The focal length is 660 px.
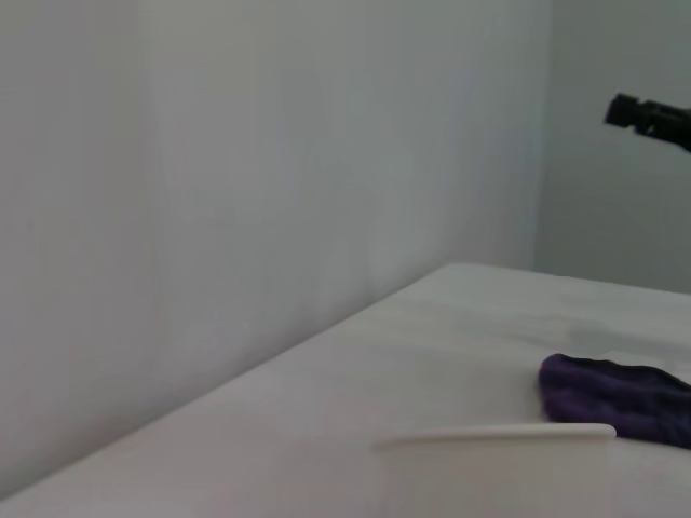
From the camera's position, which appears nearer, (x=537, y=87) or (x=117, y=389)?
(x=117, y=389)

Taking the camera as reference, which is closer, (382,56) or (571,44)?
(382,56)

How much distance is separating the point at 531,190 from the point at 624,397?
764mm

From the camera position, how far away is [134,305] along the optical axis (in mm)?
480

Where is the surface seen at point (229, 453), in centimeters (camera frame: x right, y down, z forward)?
(-7.4, 13.0, 44.7)

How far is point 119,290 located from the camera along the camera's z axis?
0.466m

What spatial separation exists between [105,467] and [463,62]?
0.673 meters

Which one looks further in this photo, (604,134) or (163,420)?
(604,134)

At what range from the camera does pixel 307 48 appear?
1.943ft

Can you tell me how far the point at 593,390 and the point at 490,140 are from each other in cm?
57.0

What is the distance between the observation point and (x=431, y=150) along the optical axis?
2.742 feet

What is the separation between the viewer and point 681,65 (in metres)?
1.068

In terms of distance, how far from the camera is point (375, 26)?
67.9 cm

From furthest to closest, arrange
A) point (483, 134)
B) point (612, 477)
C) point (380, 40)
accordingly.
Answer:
1. point (483, 134)
2. point (380, 40)
3. point (612, 477)

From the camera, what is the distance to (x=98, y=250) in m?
0.445

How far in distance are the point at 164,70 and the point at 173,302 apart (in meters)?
0.173

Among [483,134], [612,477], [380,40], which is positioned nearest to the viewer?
[612,477]

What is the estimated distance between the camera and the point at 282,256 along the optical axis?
0.615 meters

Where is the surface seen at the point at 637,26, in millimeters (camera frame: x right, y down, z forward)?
(489, -386, 1086)

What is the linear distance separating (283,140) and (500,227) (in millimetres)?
607

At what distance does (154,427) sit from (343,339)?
0.218 m

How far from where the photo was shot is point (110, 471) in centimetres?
42.8

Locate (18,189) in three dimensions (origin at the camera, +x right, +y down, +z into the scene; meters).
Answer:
(-0.187, -0.043, 0.390)
